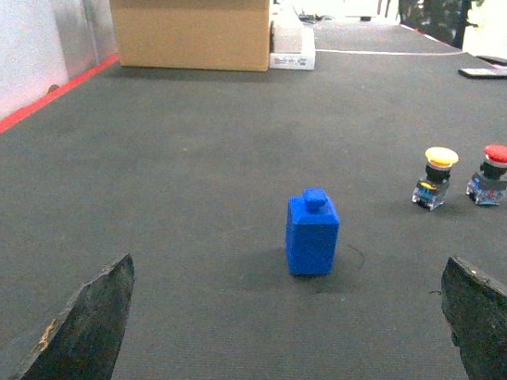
From the end effector fingertips to the blue bin at (313, 218) it is 269 millimetres.
